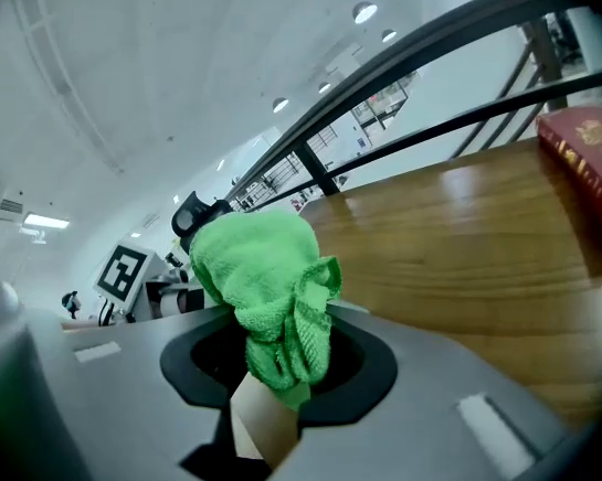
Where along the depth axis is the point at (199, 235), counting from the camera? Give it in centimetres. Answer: 8.9 cm
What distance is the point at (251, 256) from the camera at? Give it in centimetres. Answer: 8.2 cm
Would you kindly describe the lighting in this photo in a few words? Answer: Bright indoor lighting from ceiling lights
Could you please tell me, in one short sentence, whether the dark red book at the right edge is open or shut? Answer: The dark red book appears to be shut.
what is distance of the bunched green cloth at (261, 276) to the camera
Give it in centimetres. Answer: 8.0 cm
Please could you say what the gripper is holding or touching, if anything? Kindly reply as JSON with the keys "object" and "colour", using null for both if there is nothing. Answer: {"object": "cloth", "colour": "green"}
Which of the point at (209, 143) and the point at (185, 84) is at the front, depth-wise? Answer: the point at (185, 84)
